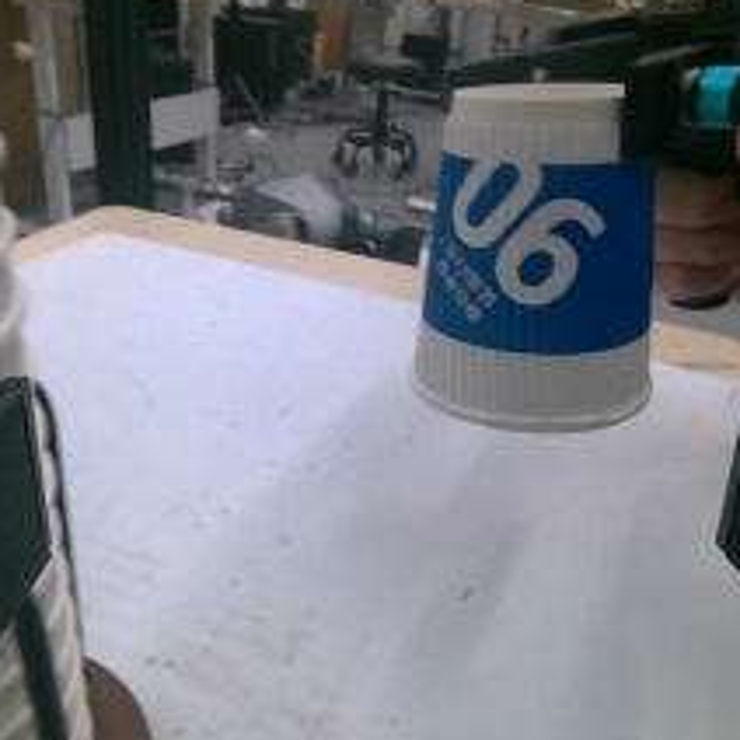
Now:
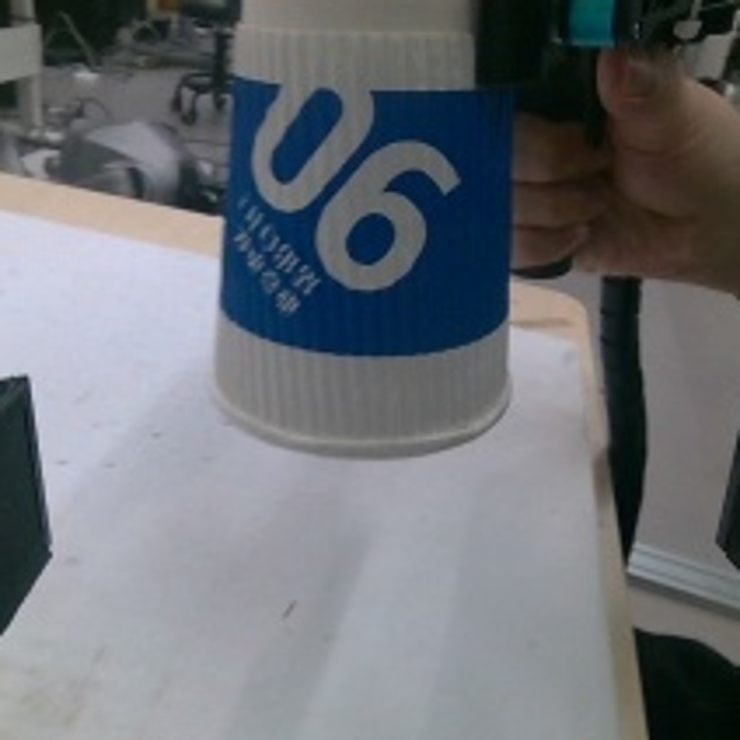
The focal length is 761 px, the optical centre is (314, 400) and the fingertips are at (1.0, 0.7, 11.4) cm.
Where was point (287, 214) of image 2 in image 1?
[476, 249]
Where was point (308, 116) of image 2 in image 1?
[495, 181]
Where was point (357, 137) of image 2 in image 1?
[529, 196]
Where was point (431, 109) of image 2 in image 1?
[584, 176]
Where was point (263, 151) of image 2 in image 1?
[461, 205]
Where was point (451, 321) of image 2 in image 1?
[596, 331]
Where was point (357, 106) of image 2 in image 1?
[530, 174]
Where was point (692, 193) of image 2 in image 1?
out of view
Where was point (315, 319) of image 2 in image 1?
[493, 325]
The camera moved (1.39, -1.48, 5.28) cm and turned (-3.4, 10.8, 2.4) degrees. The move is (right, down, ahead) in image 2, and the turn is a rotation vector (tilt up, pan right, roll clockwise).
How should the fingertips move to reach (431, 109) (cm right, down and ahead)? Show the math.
Same point in image 1: (584, 176)
Lens distortion: small
Without the rotation = (584, 176) rotated by (3.4, -10.8, -2.4) degrees = (424, 130)
Parallax in y = 130 - 109 = 21 px
Pixels from centre = 130 - 400 = -270 px
Depth = (focal length * move down - pixels from centre * move ahead) / parallax = (761 * (-1.48) - (-270) * 5.28) / 21 = (-1126.28 - (-1425.6)) / 21 = 299.32 / 21 = 14.3 cm
Right of the camera = (x - centre x) * depth / focal length = (431 - 314) * 14.3 / 761 = 2.2 cm
Down from the camera = (y - centre y) * depth / focal length = (109 - 400) * 14.3 / 761 = -5.5 cm
From the fingertips = (right, down, depth) - fingertips = (2.2, -5.5, 14.3) - (1.0, 0.7, 11.4) = (1.2, -6.2, 2.9) cm
If I closed now, would that point be between the fingertips? no
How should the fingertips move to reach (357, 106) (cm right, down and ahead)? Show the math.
Same point in image 1: (530, 174)
Lens distortion: small
Without the rotation = (530, 174) rotated by (3.4, -10.8, -2.4) degrees = (374, 127)
Parallax in y = 127 - 106 = 21 px
Pixels from centre = 127 - 400 = -273 px
Depth = (focal length * move down - pixels from centre * move ahead) / parallax = (761 * (-1.48) - (-273) * 5.28) / 21 = (-1126.28 - (-1441.44)) / 21 = 315.16 / 21 = 15.0 cm
Right of the camera = (x - centre x) * depth / focal length = (357 - 314) * 15.0 / 761 = 0.8 cm
Down from the camera = (y - centre y) * depth / focal length = (106 - 400) * 15.0 / 761 = -5.8 cm
From the fingertips = (right, down, depth) - fingertips = (0.8, -5.8, 15.0) - (1.0, 0.7, 11.4) = (-0.2, -6.5, 3.6) cm
If I closed now, would that point be between the fingertips? no
